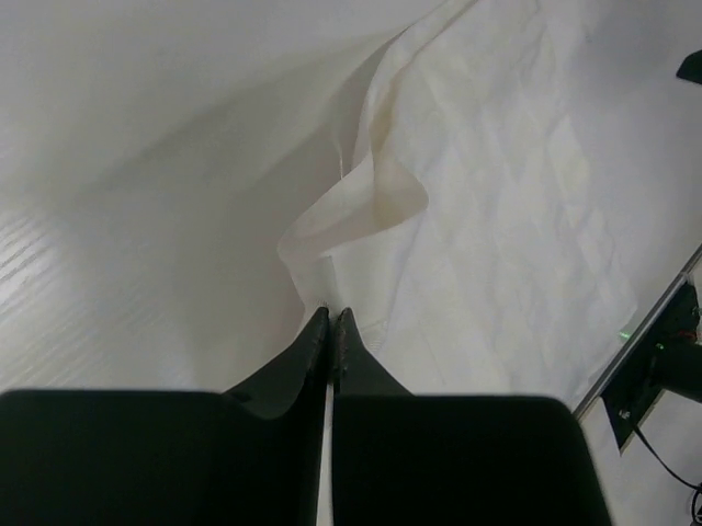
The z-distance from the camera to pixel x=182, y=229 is 0.219 m.
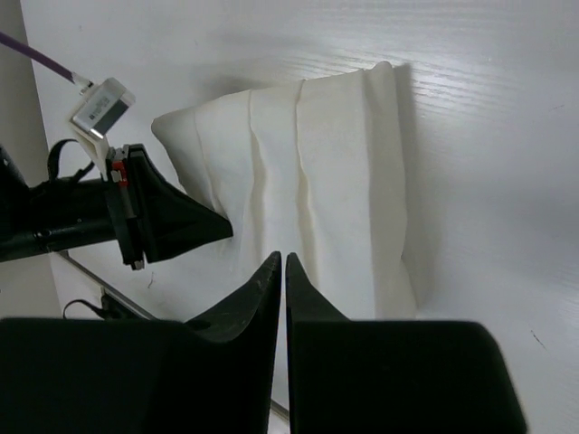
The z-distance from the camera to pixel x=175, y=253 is 0.322 m.
